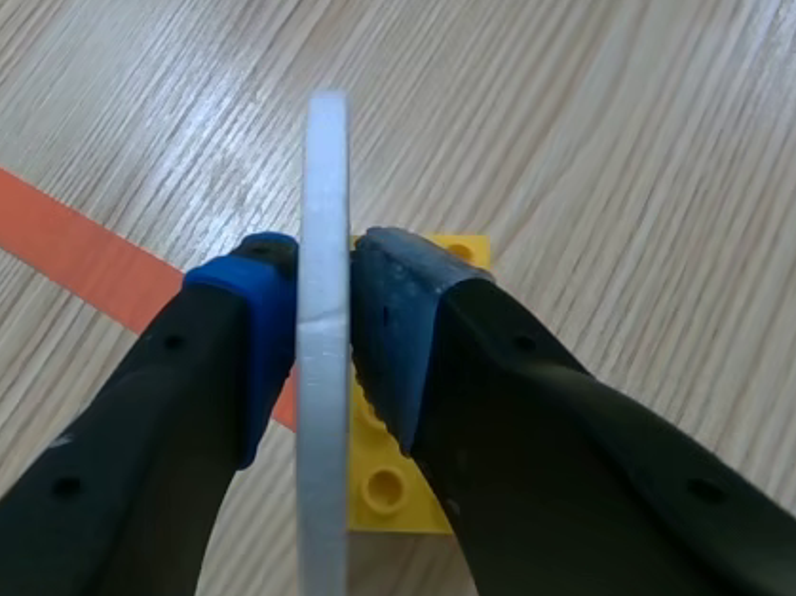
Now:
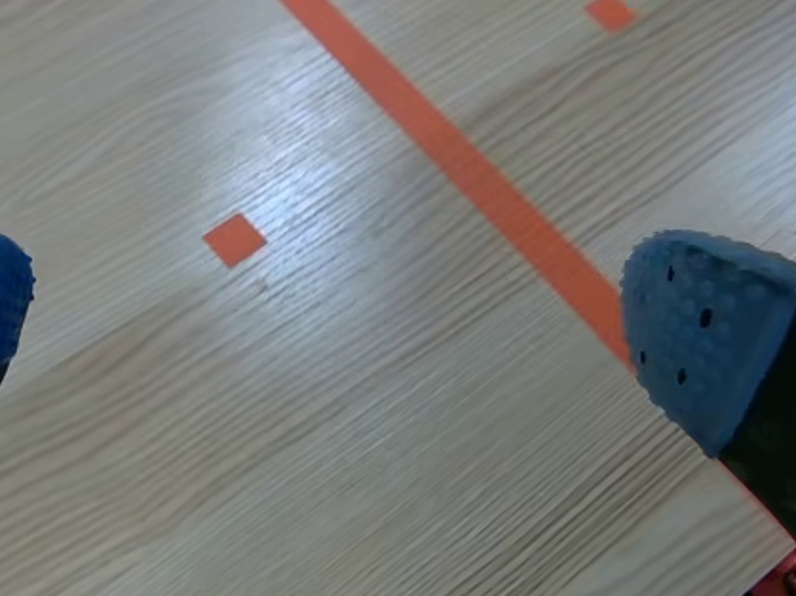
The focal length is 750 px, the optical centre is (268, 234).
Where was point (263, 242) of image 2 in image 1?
out of view
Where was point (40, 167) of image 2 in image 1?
out of view
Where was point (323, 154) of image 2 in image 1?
out of view
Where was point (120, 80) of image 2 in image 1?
out of view
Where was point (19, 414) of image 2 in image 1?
out of view
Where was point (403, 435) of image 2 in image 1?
out of view
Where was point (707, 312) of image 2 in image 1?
on the gripper
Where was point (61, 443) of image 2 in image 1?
out of view
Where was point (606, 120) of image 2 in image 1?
out of view
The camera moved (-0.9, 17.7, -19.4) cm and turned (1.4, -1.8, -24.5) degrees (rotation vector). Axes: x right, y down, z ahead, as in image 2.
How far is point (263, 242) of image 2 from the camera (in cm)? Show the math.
In image 1: out of view, so can't triangulate
Estimated depth ≈ 31.6 cm
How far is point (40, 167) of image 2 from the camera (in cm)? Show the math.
In image 1: out of view, so can't triangulate
Estimated depth ≈ 34.1 cm
